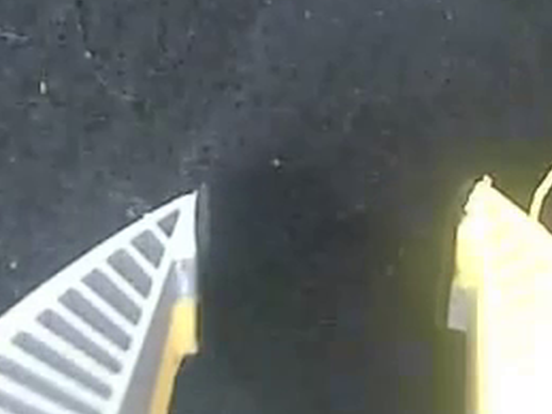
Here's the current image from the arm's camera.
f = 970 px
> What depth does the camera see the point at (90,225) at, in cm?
Roughly 13.7 cm
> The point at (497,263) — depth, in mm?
Roughly 108 mm
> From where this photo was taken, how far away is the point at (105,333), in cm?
Roughly 10.0 cm
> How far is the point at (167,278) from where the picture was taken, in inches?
Roughly 4.3 in
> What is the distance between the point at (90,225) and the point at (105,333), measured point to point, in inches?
Roughly 1.5 in
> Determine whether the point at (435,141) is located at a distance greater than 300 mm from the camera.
No
